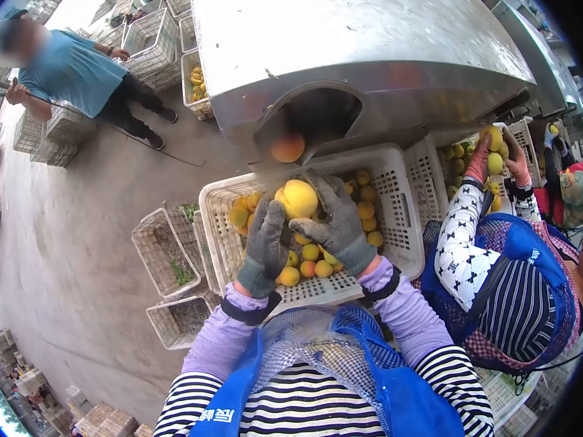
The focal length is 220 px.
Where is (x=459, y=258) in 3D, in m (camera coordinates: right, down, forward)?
(0.319, 0.075, 0.329)

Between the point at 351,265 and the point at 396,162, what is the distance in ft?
1.176

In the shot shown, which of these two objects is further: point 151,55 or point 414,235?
point 151,55

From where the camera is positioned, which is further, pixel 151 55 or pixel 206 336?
pixel 151 55

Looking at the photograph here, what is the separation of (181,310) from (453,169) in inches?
79.50

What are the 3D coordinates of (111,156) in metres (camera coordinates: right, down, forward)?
(-1.568, -0.548, 1.430)

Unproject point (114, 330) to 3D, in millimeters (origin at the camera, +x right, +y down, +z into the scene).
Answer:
(-1775, 1179, 1534)

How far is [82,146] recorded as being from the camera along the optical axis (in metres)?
1.385

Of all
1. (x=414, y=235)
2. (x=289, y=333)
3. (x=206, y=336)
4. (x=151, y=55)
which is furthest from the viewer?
(x=151, y=55)

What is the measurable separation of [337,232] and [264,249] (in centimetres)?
10.4

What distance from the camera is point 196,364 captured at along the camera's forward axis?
0.283 metres

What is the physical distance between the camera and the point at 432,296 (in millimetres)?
441

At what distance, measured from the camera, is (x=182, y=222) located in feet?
4.597

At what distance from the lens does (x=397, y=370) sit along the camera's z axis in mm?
218

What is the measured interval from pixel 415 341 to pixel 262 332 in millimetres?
311

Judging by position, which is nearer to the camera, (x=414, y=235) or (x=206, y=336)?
(x=206, y=336)

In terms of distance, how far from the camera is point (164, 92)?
1.400 metres

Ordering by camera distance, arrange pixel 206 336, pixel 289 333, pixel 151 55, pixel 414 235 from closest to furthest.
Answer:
1. pixel 206 336
2. pixel 289 333
3. pixel 414 235
4. pixel 151 55

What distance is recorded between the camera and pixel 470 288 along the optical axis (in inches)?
11.06

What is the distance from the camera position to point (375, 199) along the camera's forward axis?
724mm

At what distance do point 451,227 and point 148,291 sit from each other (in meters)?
2.066

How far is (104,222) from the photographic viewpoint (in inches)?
56.82

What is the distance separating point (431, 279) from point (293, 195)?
40.2cm
